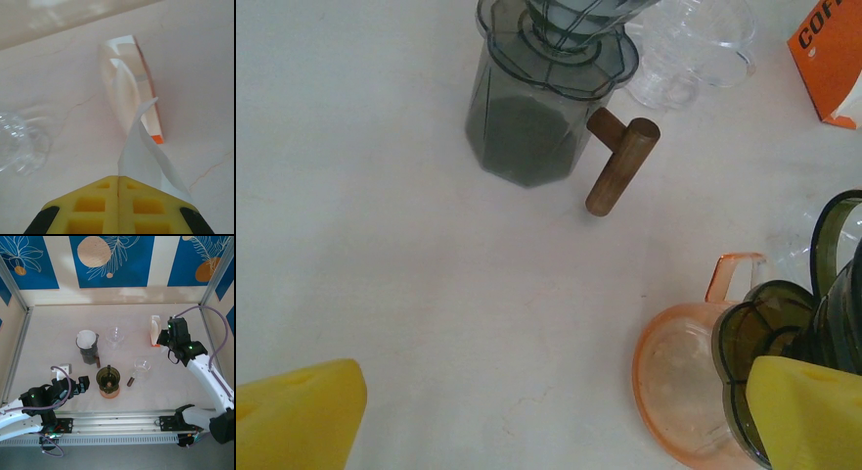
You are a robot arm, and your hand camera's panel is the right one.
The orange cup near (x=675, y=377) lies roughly 19.5 cm from the fingertips.
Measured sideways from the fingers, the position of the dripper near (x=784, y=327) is 11.5 cm right.
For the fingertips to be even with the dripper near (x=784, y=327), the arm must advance 8.3 cm.
